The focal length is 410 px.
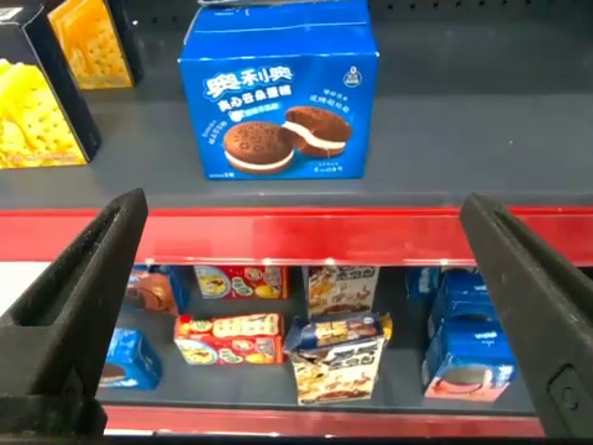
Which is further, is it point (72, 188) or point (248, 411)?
point (248, 411)

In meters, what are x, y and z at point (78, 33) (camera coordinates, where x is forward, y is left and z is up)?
(0.349, 0.196, 0.169)

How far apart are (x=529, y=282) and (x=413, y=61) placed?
35.1 centimetres

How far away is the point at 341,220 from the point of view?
0.28m

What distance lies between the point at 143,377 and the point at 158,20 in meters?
0.48

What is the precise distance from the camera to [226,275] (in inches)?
26.22

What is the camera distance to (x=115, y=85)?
384mm

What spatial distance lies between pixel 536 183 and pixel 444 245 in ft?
0.24

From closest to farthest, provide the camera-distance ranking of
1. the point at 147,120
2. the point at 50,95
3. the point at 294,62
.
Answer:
the point at 294,62
the point at 50,95
the point at 147,120

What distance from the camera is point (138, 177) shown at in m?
0.30

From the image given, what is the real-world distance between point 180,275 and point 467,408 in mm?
483

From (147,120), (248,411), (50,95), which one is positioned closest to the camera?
(50,95)

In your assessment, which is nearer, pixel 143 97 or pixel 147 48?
pixel 143 97

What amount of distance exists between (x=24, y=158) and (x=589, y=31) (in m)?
0.54

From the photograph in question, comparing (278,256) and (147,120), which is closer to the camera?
(278,256)

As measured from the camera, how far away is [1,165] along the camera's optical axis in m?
0.30

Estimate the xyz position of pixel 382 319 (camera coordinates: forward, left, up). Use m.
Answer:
(0.508, -0.106, -0.121)

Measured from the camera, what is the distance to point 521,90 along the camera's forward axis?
0.36 metres

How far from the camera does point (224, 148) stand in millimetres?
269

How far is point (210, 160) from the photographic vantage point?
276 millimetres

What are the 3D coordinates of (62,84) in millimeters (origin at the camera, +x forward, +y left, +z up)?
(278, 168, 99)

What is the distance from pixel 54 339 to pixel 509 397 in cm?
66.2

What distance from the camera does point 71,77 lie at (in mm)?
288
